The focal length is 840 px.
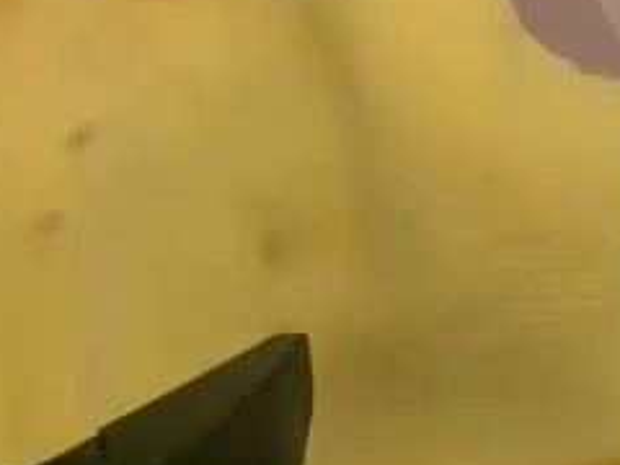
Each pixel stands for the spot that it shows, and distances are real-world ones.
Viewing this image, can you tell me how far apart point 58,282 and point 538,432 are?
0.10 meters

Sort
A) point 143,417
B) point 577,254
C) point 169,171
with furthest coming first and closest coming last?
point 169,171 → point 577,254 → point 143,417

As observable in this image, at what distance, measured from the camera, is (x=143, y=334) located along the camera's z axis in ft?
0.53

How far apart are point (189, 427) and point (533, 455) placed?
58mm

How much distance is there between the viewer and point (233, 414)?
8.2cm

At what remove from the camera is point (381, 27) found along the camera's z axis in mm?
114

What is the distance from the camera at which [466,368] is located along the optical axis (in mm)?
116

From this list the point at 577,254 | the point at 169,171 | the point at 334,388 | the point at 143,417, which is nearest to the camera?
the point at 143,417

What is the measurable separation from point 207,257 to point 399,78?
5.5 cm

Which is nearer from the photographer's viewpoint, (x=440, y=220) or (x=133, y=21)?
(x=440, y=220)

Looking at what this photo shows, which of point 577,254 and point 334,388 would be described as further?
point 334,388

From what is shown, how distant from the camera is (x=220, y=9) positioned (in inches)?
6.11

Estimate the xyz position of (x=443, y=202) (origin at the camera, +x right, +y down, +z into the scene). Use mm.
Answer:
(18, -4, 110)

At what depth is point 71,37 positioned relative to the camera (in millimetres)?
176

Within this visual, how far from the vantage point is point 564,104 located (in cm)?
11.1

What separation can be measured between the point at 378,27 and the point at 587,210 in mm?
38

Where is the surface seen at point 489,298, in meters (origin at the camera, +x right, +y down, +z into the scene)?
(0.024, 0.009, 0.110)

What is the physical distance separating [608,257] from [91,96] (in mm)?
107

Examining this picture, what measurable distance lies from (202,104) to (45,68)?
0.138ft

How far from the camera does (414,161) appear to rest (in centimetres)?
11.1

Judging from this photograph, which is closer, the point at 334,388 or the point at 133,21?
the point at 334,388

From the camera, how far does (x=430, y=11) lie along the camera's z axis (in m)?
0.11

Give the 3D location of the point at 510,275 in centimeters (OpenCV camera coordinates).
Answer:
(2.7, 0.6, 10.9)
